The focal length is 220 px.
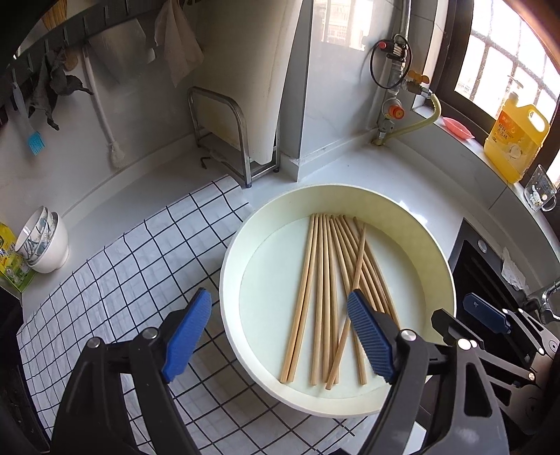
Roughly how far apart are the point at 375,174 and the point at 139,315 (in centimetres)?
52.5

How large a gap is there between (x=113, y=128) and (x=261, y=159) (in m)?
0.33

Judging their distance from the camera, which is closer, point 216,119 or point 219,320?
point 219,320

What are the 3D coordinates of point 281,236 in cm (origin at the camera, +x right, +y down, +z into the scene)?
(0.3, 0.2, 30.4)

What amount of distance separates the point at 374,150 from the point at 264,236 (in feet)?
1.32

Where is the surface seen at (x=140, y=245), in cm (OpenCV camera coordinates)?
(-23.0, 1.7, 30.3)

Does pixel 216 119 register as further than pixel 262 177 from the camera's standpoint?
No

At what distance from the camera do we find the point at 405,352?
0.06 metres

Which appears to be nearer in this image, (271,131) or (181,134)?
(271,131)

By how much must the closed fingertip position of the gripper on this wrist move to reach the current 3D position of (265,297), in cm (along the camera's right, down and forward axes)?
(-1.7, 4.1, 12.4)

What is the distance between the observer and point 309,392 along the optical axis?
0.19 metres

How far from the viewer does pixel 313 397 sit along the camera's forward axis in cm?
18.4

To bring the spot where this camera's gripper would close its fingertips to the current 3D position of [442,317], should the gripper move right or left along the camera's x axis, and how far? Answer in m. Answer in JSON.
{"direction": "right", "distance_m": 0.124}

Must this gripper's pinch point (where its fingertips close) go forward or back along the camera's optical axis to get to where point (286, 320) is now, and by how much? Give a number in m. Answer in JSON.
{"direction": "forward", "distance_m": 0.109}

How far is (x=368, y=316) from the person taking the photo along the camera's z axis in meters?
0.09

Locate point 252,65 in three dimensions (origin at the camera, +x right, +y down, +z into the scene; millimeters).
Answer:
(-37, -231, 224)

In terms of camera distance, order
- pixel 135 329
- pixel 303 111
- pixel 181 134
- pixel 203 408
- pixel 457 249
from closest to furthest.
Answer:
pixel 203 408
pixel 135 329
pixel 303 111
pixel 457 249
pixel 181 134

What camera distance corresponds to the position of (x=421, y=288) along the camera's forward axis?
262 millimetres

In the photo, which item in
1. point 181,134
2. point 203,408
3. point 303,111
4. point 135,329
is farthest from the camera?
point 181,134

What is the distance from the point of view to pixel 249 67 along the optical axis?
0.749ft

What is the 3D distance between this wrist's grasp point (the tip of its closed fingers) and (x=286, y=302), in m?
0.13

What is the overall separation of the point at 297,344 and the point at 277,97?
12.18 inches

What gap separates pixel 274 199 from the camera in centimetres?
26.8

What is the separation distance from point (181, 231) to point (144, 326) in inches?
6.49

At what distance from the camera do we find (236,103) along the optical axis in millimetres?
272

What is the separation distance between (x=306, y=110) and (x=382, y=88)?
0.898 feet

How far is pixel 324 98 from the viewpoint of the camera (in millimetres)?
310
